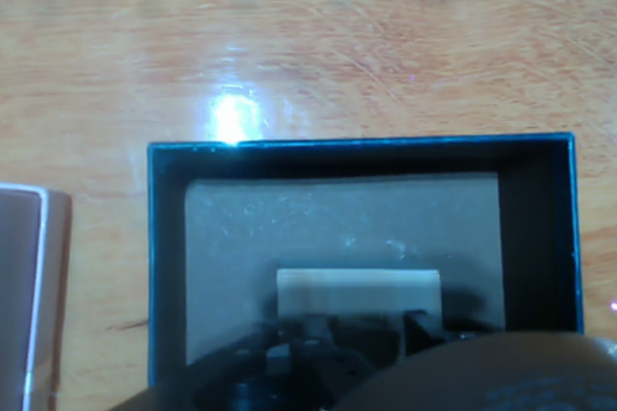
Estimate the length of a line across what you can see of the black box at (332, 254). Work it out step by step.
Physical span ≈ 14.7 cm
Opposite edges: (151, 263), (577, 242)
Span in the image = √((577 - 151)² + (263 - 242)²) = 427 px
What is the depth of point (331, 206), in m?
0.29
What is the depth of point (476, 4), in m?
0.30
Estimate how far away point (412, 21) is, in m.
0.30
